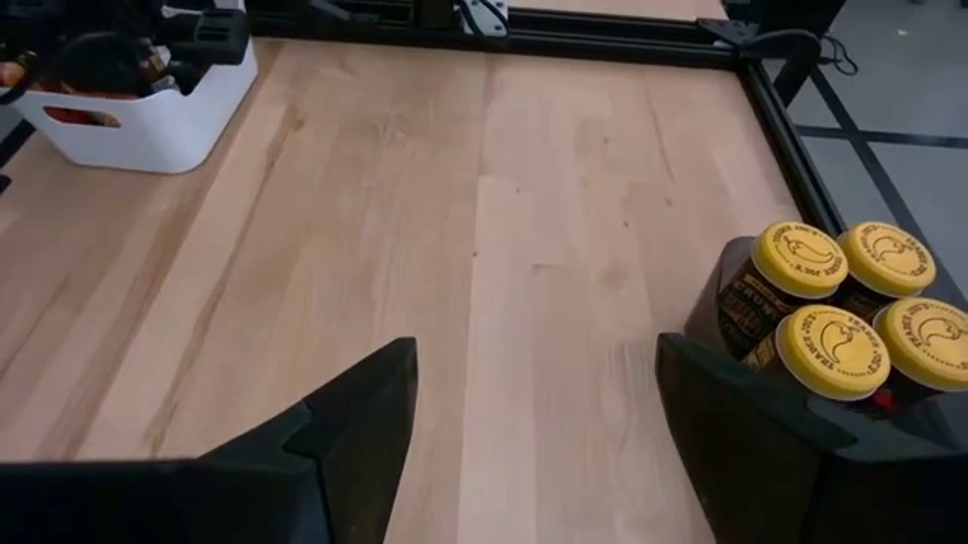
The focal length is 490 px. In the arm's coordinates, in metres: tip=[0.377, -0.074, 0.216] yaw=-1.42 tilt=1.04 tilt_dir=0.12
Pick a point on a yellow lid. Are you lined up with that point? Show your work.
Yellow lid: pixel (923, 325)
Spot straight below the gripper: below the picture
Offset right in the picture ≈ 0.220 m
Offset up in the picture ≈ 0.083 m
Picture right, in the arm's axes = (cos(yaw), sin(yaw)) = (cos(-1.42), sin(-1.42)) = (0.150, -0.989)
Picture up, in the arm's axes = (-sin(yaw), cos(yaw)) = (0.989, 0.150)
Move = offset right × picture right + offset up × picture up = 0.220 × (0.150, -0.989) + 0.083 × (0.989, 0.150) = (0.115, -0.205) m
Goal = tip + move = (0.377, -0.074) + (0.115, -0.205) = (0.492, -0.279) m
Length of the move = √(0.115² + (-0.205)²) = 0.235 m
Lined up (within 0.02 m)? 0.235 ≥ 0.02, so no
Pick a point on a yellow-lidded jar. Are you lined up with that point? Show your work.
Yellow-lidded jar: pixel (888, 259)
Spot straight below the gripper: below the picture
Offset right in the picture ≈ 0.224 m
Offset up in the picture ≈ 0.127 m
Picture right, in the arm's axes = (cos(yaw), sin(yaw)) = (cos(-1.42), sin(-1.42)) = (0.150, -0.989)
Picture up, in the arm's axes = (-sin(yaw), cos(yaw)) = (0.989, 0.150)
Move = offset right × picture right + offset up × picture up = 0.224 × (0.150, -0.989) + 0.127 × (0.989, 0.150) = (0.159, -0.202) m
Goal = tip + move = (0.377, -0.074) + (0.159, -0.202) = (0.536, -0.276) m
Length of the move = √(0.159² + (-0.202)²) = 0.257 m
Lined up (within 0.02 m)? 0.257 ≥ 0.02, so no
